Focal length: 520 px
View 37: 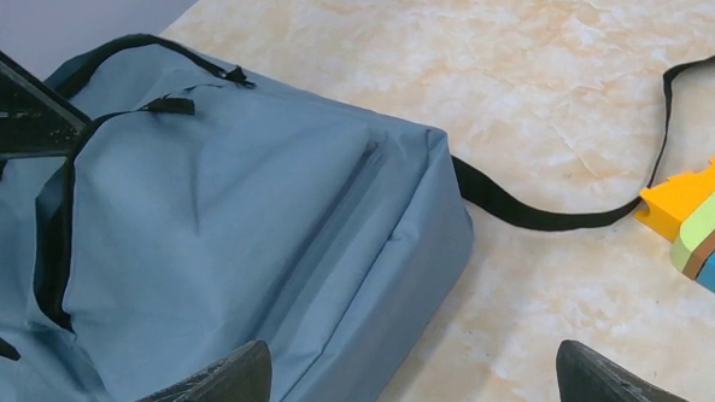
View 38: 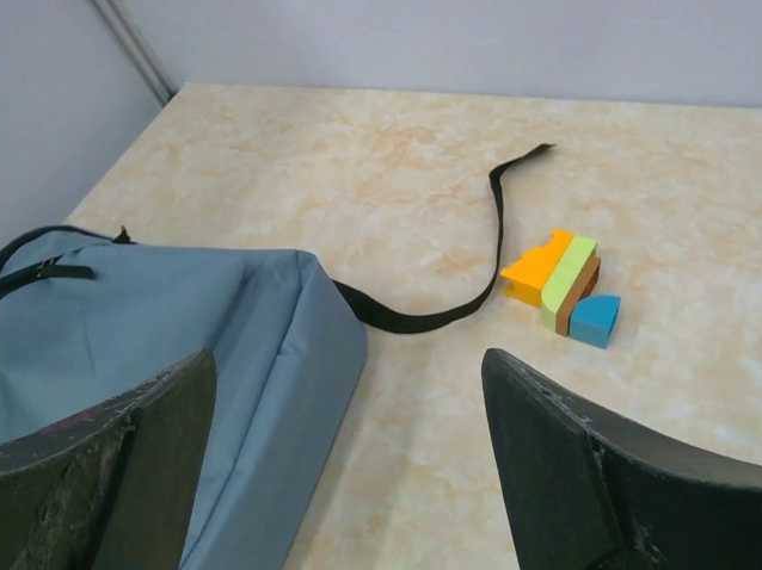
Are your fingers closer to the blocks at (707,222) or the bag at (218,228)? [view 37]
bag
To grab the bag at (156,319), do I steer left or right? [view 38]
left
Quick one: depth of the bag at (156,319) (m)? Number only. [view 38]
0.340
